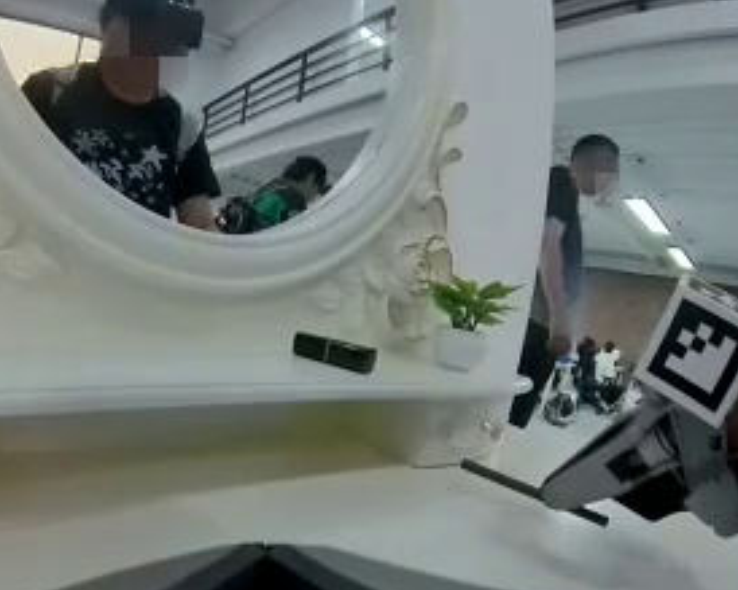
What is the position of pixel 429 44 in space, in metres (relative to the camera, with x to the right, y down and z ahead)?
(0.084, -0.299, 0.470)

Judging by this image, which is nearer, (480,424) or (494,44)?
(480,424)

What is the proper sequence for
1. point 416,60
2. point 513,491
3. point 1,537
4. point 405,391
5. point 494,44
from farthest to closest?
1. point 494,44
2. point 416,60
3. point 513,491
4. point 405,391
5. point 1,537

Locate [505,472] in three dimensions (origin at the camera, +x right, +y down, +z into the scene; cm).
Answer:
(15.3, 18.5, 42.0)

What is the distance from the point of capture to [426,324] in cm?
48.7

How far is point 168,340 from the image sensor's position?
0.971ft

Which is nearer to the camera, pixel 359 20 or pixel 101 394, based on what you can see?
pixel 101 394

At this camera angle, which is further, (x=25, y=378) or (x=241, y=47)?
(x=241, y=47)

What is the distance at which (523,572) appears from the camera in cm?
24.0

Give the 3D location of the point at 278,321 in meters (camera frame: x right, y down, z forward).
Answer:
(-0.083, 0.025, 0.374)

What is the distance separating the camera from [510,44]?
63.6cm

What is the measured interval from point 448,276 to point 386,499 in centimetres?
30.1

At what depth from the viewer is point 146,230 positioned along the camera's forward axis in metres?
0.264

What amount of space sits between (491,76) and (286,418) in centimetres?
55.2

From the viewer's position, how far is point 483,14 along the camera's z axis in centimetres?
56.5

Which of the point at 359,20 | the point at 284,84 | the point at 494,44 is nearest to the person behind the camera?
the point at 494,44

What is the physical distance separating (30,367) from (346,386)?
20.9 centimetres

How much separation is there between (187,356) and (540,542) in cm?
31.1

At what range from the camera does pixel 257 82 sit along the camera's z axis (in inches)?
182.15

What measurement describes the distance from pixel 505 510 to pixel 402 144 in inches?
14.90

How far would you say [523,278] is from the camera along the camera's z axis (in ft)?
2.412

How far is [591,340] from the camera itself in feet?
16.607

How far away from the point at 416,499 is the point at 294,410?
5.86 inches
